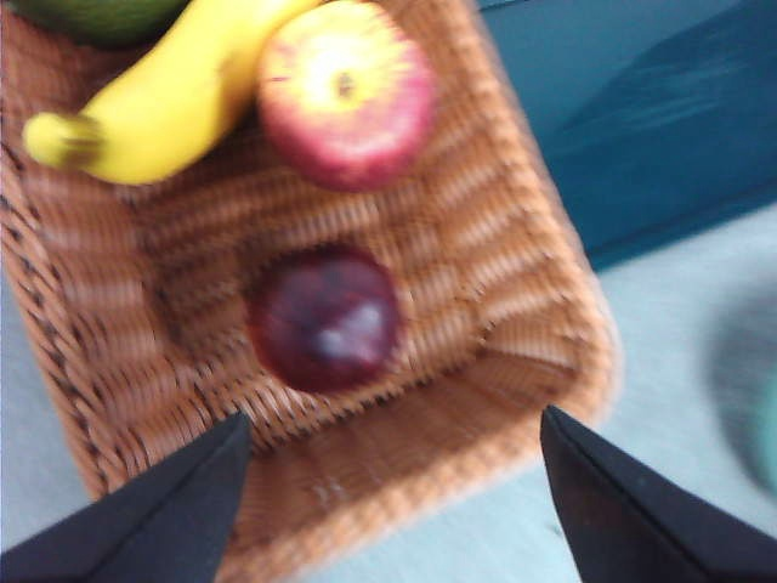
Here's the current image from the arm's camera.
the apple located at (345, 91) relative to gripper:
Left 2 centimeters, up 7 centimeters and forward 11 centimeters.
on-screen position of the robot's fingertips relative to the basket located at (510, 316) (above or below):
Below.
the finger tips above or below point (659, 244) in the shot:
Below.
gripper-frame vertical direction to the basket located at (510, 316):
Down.
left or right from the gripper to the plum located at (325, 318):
Left.
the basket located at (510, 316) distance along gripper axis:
12 centimeters.
